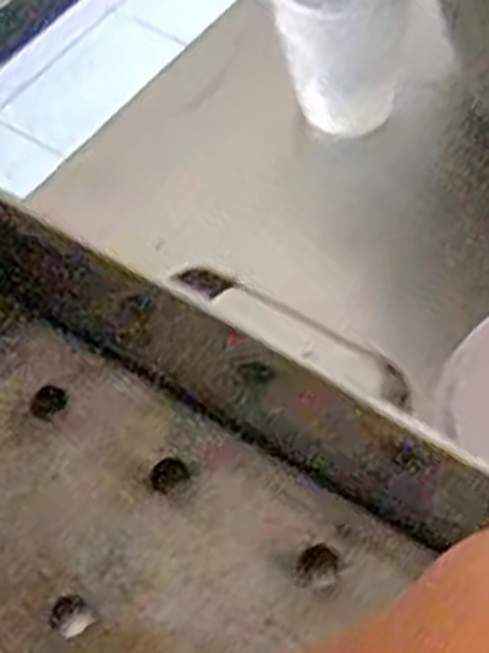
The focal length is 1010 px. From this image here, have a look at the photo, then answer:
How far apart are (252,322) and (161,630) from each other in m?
0.12

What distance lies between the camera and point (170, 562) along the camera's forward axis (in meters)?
0.38

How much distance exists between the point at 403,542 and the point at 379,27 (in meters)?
0.23

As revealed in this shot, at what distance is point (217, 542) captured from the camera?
14.75 inches

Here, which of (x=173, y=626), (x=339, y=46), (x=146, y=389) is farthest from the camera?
(x=339, y=46)

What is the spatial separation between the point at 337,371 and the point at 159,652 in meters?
0.13

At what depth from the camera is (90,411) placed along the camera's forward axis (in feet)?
1.38

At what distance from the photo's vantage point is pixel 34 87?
2.31 m

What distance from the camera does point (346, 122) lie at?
0.50 m

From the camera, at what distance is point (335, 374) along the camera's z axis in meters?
0.31

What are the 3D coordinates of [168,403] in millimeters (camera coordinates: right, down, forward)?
(-31, 31, 411)

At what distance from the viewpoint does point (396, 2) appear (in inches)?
17.76

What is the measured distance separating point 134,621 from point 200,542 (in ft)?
0.12

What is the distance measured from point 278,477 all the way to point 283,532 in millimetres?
23

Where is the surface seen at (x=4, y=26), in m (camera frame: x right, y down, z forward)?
(-0.503, -0.626, 2.278)

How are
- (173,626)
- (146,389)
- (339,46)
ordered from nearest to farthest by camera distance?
(173,626) → (146,389) → (339,46)

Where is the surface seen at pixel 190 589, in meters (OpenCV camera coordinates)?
(-0.020, 0.097, 0.367)

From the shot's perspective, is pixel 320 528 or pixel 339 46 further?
pixel 339 46

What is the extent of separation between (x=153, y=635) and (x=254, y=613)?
1.50 inches

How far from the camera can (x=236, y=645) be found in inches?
13.79

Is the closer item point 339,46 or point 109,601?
point 109,601

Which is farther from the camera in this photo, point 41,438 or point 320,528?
point 41,438

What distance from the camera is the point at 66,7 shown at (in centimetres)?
230.0
